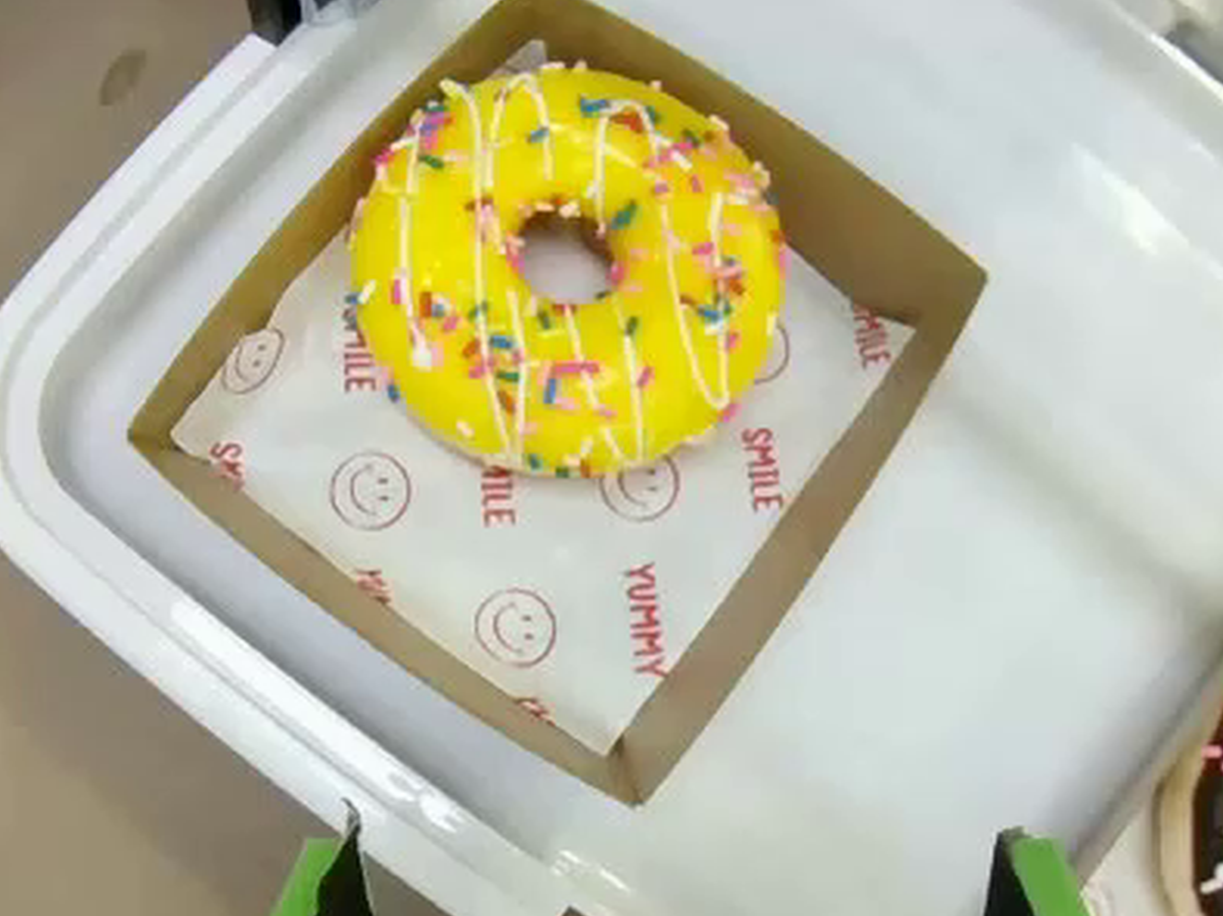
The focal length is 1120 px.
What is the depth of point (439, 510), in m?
0.243
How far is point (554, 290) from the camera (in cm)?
25.5
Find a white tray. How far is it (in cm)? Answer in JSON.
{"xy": [1202, 371], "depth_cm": 27.9}
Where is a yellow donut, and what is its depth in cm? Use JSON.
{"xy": [541, 386], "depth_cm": 22.0}
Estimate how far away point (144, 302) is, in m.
0.232
